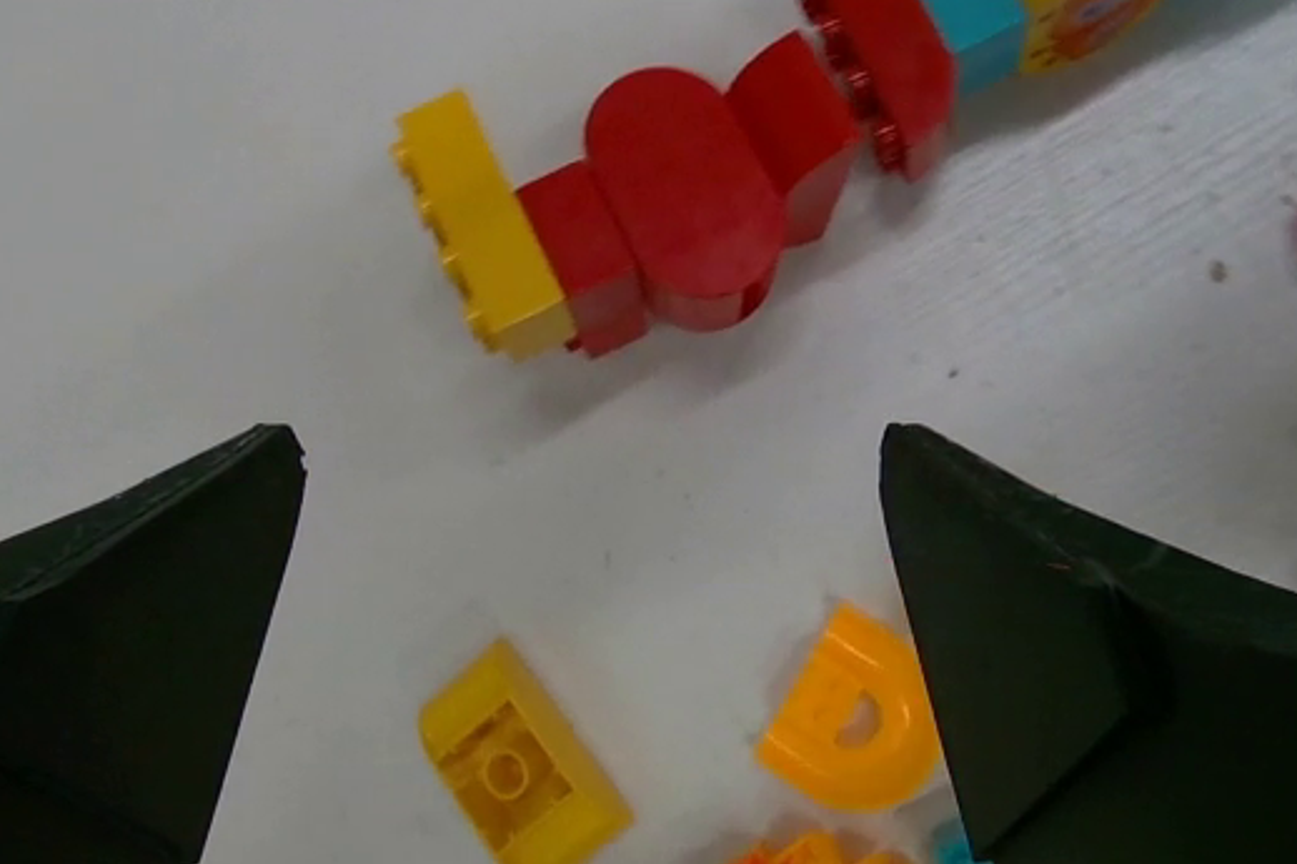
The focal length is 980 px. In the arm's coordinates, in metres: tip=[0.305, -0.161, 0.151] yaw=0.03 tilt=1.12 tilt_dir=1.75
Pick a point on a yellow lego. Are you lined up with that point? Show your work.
Yellow lego: at (539, 800)
Spot straight below the gripper: (743, 489)
Error right in the picture ≈ -0.055 m
Error up in the picture ≈ -0.082 m
Picture right, in the arm's axes = (cos(yaw), sin(yaw)) = (cos(0.03), sin(0.03)) = (1.000, 0.030)
Picture up, in the arm's axes = (-sin(yaw), cos(yaw)) = (-0.030, 1.000)
Move = error right × picture right + error up × picture up = -0.055 × (1.000, 0.030) + (-0.082) × (-0.030, 1.000) = (-0.053, -0.084) m
Target = tip + move = (0.305, -0.161) + (-0.053, -0.084) = (0.252, -0.245) m
Length of the move = √((-0.053)² + (-0.084)²) = 0.099 m
Lined up (within 0.02 m)? 0.099 ≥ 0.02, so no
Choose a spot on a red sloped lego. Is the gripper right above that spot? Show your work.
Red sloped lego: at (689, 191)
Spot straight below the gripper: (743, 489)
Error right in the picture ≈ 0.000 m
Error up in the picture ≈ 0.067 m
Picture right, in the arm's axes = (cos(yaw), sin(yaw)) = (cos(0.03), sin(0.03)) = (1.000, 0.030)
Picture up, in the arm's axes = (-sin(yaw), cos(yaw)) = (-0.030, 1.000)
Move = error right × picture right + error up × picture up = 0.000 × (1.000, 0.030) + 0.067 × (-0.030, 1.000) = (-0.002, 0.067) m
Target = tip + move = (0.305, -0.161) + (-0.002, 0.067) = (0.303, -0.094) m
Length of the move = √((-0.002)² + 0.067²) = 0.067 m
Lined up (within 0.02 m)? 0.067 ≥ 0.02, so no
